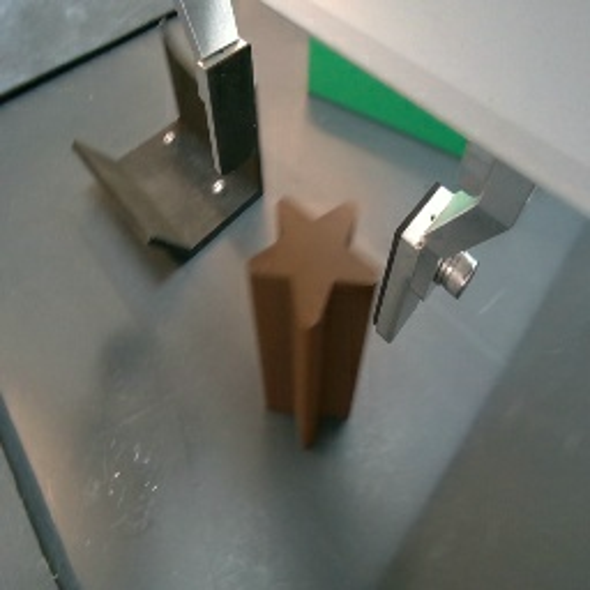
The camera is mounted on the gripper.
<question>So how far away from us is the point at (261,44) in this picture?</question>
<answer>438 millimetres</answer>
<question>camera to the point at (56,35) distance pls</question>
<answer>414 millimetres</answer>
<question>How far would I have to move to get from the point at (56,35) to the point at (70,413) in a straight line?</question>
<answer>364 millimetres</answer>
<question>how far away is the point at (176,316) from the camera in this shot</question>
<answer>258 millimetres</answer>
